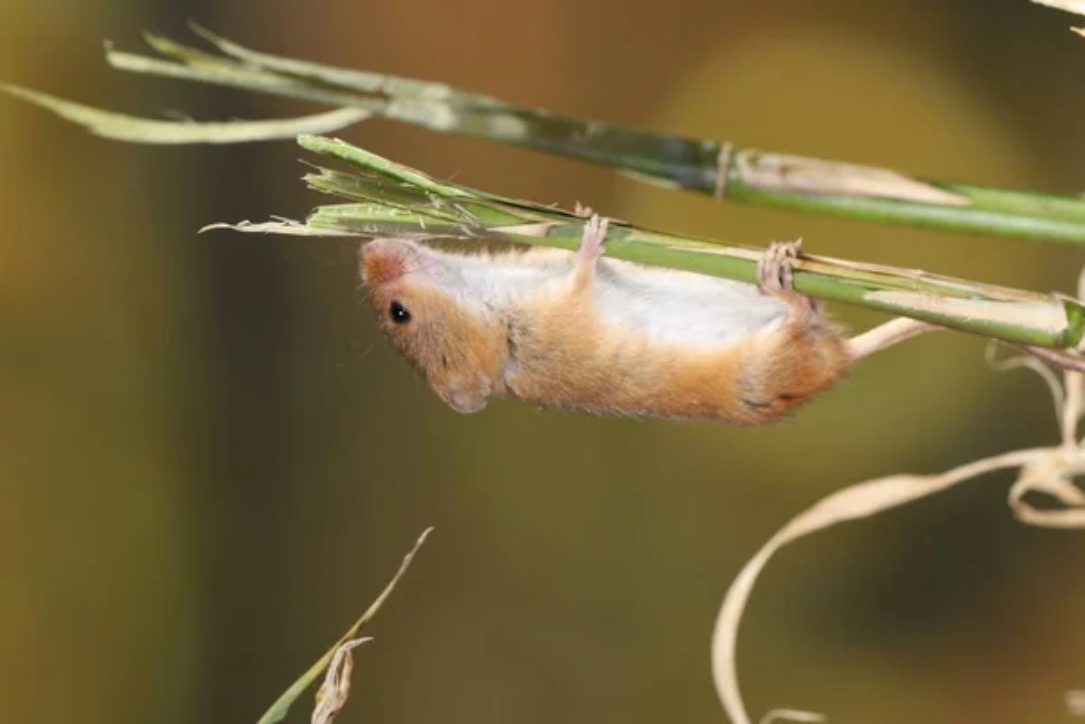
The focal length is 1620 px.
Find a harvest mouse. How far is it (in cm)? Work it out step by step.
Pixel: (604, 330)
Edge pixels: (371, 303), (919, 330)
Size in the image = √((919 - 371)² + (330 - 303)²) = 549 px
Actual size ≈ 7.5 cm
Distance from the camera = focal length · actual size / size in the image = 1620 · 7.5 / 549 = 22.1 cm
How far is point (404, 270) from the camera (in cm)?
23.5
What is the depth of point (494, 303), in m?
0.229
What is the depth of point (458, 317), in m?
0.232
